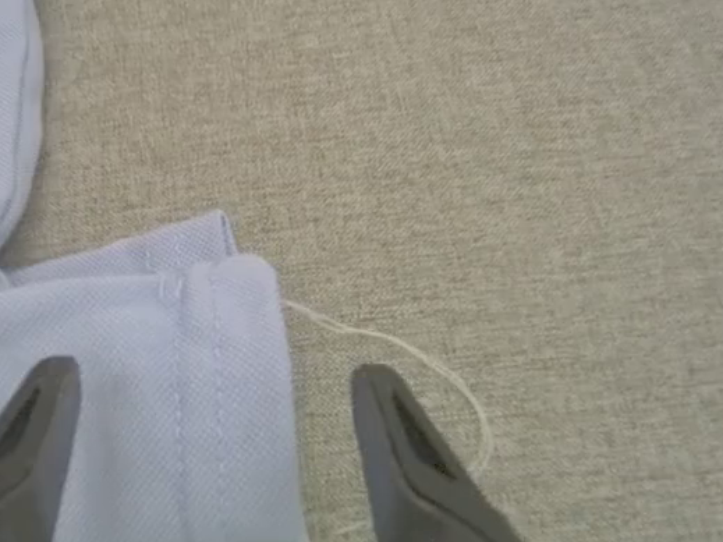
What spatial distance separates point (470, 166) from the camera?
173 millimetres

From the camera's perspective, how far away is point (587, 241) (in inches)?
6.62

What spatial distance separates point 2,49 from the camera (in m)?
0.159

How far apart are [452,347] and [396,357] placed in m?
0.012

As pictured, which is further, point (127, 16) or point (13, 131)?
point (127, 16)

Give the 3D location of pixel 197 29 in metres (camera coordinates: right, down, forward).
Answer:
(-0.044, -0.065, 0.185)

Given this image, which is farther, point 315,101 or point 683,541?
point 315,101

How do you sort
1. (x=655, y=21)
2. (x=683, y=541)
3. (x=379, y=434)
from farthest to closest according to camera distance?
(x=655, y=21) > (x=683, y=541) > (x=379, y=434)

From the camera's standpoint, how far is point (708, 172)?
18.0cm

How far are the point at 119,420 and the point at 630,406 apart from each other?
0.335 feet

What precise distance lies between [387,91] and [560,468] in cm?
9.6

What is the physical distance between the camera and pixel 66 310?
0.125m

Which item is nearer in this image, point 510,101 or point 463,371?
point 463,371

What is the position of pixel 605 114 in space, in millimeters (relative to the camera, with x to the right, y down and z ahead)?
(56, -37, 184)

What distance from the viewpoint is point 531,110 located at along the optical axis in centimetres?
18.2

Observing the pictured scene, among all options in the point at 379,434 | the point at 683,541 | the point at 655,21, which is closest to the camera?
the point at 379,434

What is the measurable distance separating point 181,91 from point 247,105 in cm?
1.8

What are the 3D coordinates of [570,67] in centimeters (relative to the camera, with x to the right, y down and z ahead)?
(5.0, -5.0, 19.0)

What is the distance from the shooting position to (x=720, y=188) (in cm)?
17.8

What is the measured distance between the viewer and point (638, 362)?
15.8 centimetres

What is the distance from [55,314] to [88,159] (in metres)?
0.053

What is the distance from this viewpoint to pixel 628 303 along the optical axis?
0.163m

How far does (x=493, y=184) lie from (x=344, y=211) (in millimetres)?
35
